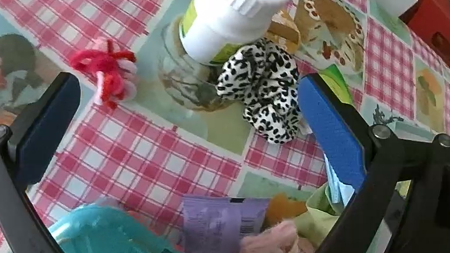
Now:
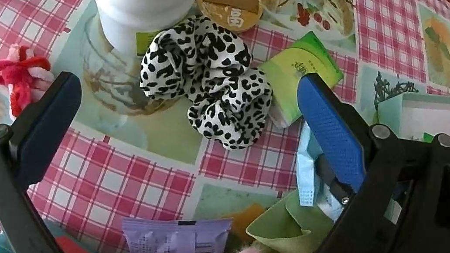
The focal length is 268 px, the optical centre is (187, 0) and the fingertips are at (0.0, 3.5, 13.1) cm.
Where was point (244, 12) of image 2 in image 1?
[288, 42]
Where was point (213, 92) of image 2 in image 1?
[267, 97]
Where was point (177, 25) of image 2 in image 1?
[255, 42]
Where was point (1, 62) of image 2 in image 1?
[92, 50]
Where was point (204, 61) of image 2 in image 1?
[266, 72]
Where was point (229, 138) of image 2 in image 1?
[276, 133]
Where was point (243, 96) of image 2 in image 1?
[291, 101]
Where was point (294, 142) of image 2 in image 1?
[312, 147]
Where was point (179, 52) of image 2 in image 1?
[253, 63]
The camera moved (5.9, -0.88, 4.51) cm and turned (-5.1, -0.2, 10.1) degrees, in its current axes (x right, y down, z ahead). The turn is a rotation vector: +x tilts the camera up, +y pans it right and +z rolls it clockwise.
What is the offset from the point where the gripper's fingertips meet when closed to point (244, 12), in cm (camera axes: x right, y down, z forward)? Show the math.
Same point in image 1: (288, 42)
Lens distortion: too large to triangulate
Depth by eye ~ 20.1 cm
Right of the camera ~ 4.4 cm
Down from the camera ~ 1.0 cm
From the fingertips = (right, down, depth) - fingertips = (4.4, 1.0, 20.1) - (0.0, 3.5, 13.1) = (4.4, -2.5, 7.0) cm
Between the fingers? no
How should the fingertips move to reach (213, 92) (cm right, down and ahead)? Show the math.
Same point in image 1: (267, 97)
Lens distortion: too large to triangulate
Depth by eye ~ 15.3 cm
Right of the camera ~ 1.5 cm
Down from the camera ~ 5.5 cm
From the fingertips = (right, down, depth) - fingertips = (1.5, 5.5, 15.3) - (0.0, 3.5, 13.1) = (1.5, 2.0, 2.2) cm
Between the fingers? no
